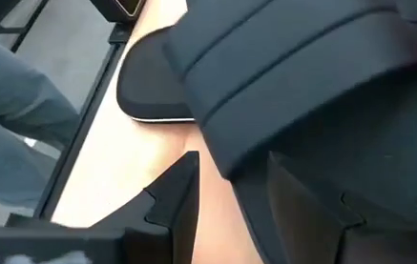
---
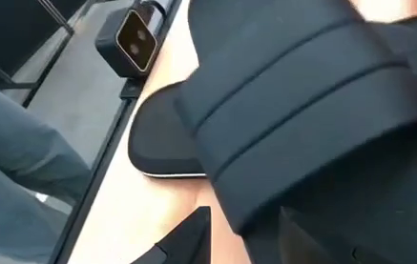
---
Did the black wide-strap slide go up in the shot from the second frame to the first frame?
yes
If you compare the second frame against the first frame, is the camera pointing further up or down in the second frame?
up
